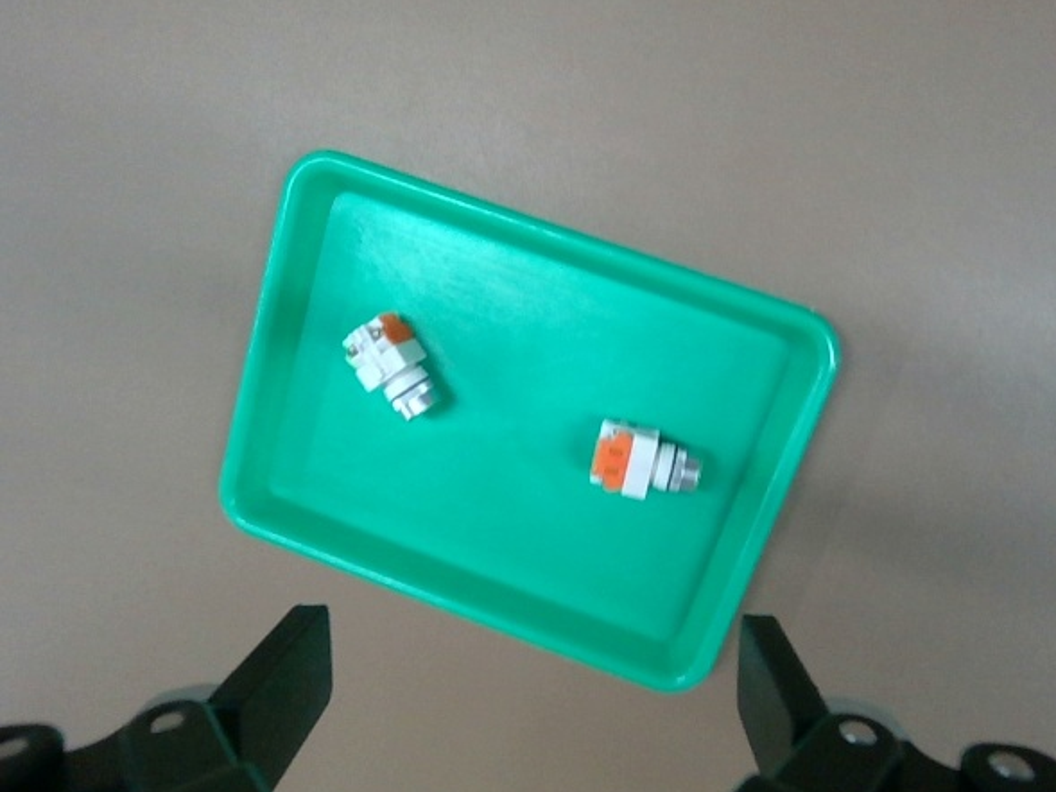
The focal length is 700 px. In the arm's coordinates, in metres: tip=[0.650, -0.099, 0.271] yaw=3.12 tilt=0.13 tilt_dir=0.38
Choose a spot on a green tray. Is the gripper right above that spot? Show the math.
Green tray: at (556, 330)
Going straight down, the gripper lands at: (613, 438)
Offset right in the image ≈ -0.036 m
Offset up in the image ≈ 0.061 m
Image right, in the arm's axes = (cos(yaw), sin(yaw)) = (cos(3.12), sin(3.12)) = (-1.000, 0.022)
Image up, in the arm's axes = (-sin(yaw), cos(yaw)) = (-0.022, -1.000)
Move = offset right · image right + offset up · image up = -0.036 · (-1.000, 0.022) + 0.061 · (-0.022, -1.000) = (0.035, -0.062) m
Goal = tip + move = (0.650, -0.099) + (0.035, -0.062) = (0.685, -0.161) m
Length of the move = √(0.035² + (-0.062)²) = 0.071 m
Lined up (within 0.02 m)? 0.071 ≥ 0.02, so no
